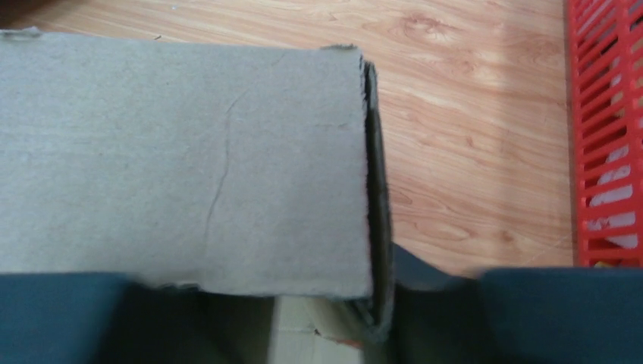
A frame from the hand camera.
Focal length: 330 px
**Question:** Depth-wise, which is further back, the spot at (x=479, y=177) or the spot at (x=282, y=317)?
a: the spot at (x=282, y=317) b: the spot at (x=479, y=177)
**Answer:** b

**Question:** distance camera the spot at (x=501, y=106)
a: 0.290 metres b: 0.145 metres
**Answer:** a

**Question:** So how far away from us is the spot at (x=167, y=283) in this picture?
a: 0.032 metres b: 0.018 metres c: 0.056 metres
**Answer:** c

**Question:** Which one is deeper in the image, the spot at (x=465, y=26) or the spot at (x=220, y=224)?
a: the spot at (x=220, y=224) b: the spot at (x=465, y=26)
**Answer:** b

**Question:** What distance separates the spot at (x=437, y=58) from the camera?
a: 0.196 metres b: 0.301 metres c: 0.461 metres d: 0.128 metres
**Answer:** b

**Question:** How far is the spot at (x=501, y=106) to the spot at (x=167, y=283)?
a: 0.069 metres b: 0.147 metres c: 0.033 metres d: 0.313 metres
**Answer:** d

